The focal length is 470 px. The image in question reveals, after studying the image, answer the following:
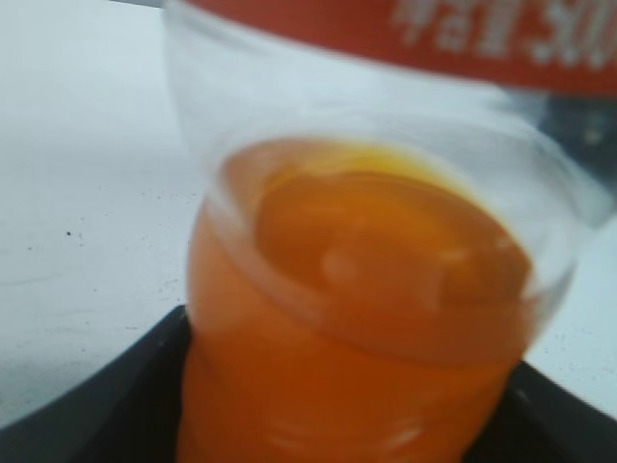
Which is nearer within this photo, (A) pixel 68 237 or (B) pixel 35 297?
(B) pixel 35 297

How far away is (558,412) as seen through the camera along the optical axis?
2.85 inches

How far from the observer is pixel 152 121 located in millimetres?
263

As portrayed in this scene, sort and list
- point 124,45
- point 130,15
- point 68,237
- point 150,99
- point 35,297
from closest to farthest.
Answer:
point 35,297, point 68,237, point 150,99, point 124,45, point 130,15

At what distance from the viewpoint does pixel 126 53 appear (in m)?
0.34

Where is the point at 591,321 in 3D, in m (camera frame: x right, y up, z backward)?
(0.111, -0.042, -0.189)

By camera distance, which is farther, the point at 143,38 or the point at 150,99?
the point at 143,38

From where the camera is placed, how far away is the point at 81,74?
297mm

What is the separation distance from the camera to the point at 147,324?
0.15 m

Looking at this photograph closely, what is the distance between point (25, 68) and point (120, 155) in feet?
0.40

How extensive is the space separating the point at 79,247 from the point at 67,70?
0.17 metres

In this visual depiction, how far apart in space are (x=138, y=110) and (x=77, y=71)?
2.48 inches

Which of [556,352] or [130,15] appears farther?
[130,15]

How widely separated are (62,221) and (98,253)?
24mm

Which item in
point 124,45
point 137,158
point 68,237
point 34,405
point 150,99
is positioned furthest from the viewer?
point 124,45

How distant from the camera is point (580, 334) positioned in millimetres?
182

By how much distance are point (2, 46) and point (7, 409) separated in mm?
277

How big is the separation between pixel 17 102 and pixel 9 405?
18.7cm

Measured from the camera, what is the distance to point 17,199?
7.47 inches

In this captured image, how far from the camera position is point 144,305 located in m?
0.16

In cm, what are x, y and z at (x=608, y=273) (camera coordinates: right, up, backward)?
(13.7, -2.6, -21.8)

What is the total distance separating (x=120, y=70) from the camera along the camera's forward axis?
31.3 cm

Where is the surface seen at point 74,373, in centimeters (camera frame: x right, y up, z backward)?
(-6.5, -4.4, -13.2)
